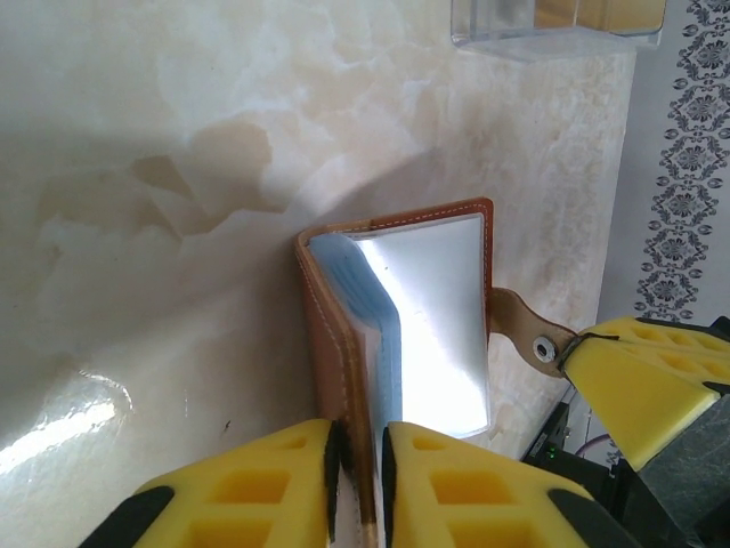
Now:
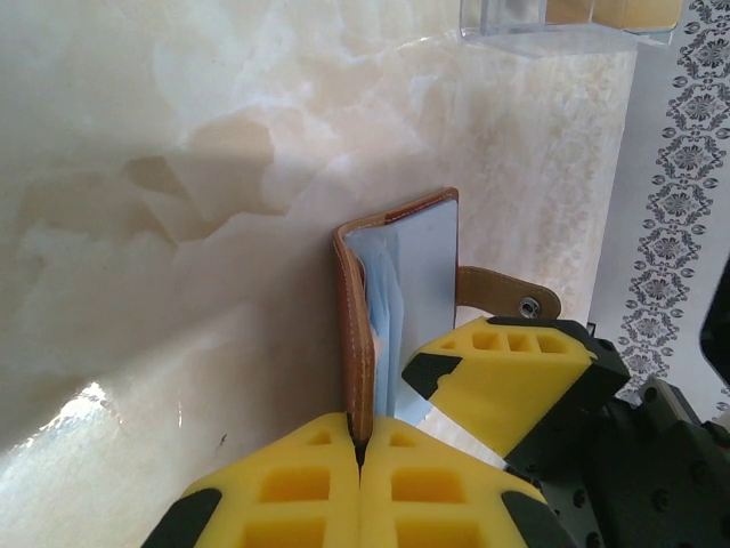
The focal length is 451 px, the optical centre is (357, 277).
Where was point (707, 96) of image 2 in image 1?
[708, 97]
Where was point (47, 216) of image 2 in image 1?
[63, 209]
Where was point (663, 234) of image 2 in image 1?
[669, 235]
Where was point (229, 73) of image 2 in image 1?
[228, 80]
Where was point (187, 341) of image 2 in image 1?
[192, 330]
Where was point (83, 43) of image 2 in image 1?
[95, 54]
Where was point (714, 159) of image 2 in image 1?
[718, 159]
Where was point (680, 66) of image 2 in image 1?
[680, 68]
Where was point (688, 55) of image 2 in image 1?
[687, 57]
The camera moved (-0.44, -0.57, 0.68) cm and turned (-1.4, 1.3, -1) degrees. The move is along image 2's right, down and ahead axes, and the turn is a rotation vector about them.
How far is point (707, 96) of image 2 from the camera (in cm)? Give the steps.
Match in image 1: (708, 97)
Lens distortion: small
With the camera's turn undone = (708, 97) rotated by (1.4, -1.3, 1) degrees = (698, 93)
Disparity in x = 698 - 707 = -9 px, too small to triangulate
Depth by eye: about 53.2 cm
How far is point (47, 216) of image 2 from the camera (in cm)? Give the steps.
Match in image 1: (63, 209)
Lens distortion: small
With the camera's turn undone = (63, 209) rotated by (1.4, -1.3, 1) degrees = (48, 191)
Disparity in y = 191 - 216 = -25 px
Pixels from centre = 191 - 277 = -86 px
Depth = (focal length * move down - pixels from centre * move ahead) / disparity = (451 * (-0.57) - (-86) * 0.68) / (-25) = (-257.07 - (-58.48)) / (-25) = -198.59 / (-25) = 7.9 cm
